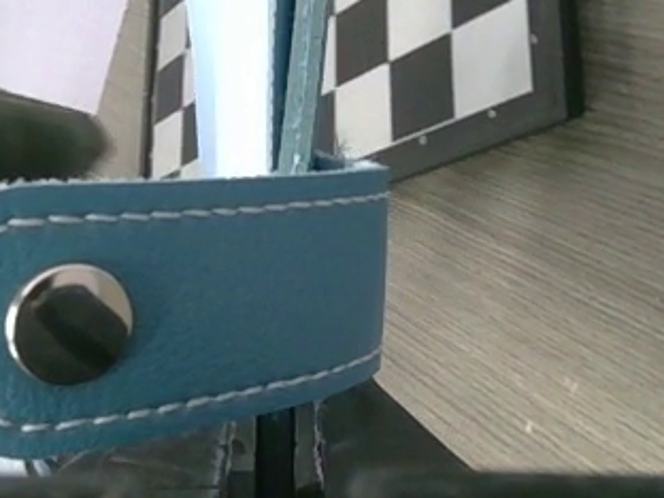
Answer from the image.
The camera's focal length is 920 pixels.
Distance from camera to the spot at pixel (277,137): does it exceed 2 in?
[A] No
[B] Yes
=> [B] Yes
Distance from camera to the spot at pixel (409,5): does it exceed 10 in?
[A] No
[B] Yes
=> [B] Yes
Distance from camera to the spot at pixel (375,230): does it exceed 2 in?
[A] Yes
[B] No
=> [A] Yes
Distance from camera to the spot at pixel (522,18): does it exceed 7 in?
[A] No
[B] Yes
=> [B] Yes
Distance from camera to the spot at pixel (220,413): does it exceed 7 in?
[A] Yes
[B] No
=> [B] No
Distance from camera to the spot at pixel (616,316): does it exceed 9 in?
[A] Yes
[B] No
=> [A] Yes
